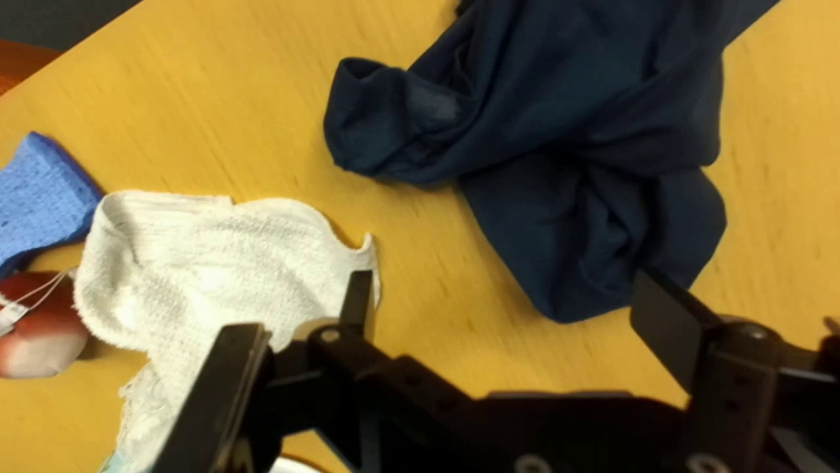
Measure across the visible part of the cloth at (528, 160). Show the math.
Physical size ~ 21.6 cm
Edges: (335, 160), (713, 160)
Apparent size = 713 - 335 = 378 px
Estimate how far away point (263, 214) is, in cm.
32.5
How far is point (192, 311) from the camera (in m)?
0.326
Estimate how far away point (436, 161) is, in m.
0.282
